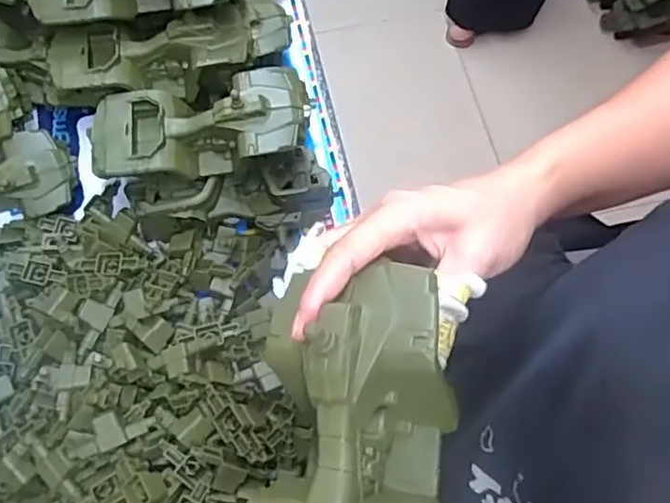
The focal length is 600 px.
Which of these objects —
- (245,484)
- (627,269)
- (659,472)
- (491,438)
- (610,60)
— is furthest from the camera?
(610,60)

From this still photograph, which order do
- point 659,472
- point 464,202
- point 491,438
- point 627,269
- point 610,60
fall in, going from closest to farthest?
point 659,472 → point 627,269 → point 464,202 → point 491,438 → point 610,60

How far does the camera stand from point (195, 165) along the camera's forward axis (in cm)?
49.6

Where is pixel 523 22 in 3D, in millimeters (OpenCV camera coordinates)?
(456, -565, 1506)

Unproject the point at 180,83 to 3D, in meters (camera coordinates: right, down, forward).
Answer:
(-0.142, -0.154, 0.526)

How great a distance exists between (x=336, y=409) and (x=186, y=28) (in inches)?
14.51

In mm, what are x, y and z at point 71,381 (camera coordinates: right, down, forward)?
(-207, 102, 454)

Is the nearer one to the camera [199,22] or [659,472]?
[659,472]

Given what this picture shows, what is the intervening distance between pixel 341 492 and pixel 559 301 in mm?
124

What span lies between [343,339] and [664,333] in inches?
4.28

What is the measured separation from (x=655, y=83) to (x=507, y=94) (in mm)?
1278

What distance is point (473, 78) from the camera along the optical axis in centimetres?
152.5

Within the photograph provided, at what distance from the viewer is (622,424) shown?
0.219 m

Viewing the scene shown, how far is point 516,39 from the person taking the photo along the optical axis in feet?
4.922

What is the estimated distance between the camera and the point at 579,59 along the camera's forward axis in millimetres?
1533

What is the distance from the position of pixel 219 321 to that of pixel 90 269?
0.392ft

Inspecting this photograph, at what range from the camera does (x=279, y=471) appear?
47.3cm

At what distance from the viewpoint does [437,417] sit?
27.1 cm

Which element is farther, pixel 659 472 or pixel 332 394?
pixel 332 394

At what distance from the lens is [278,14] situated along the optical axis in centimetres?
58.0

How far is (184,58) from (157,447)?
1.055ft

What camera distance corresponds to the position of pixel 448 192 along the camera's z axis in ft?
0.932

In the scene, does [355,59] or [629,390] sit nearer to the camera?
[629,390]
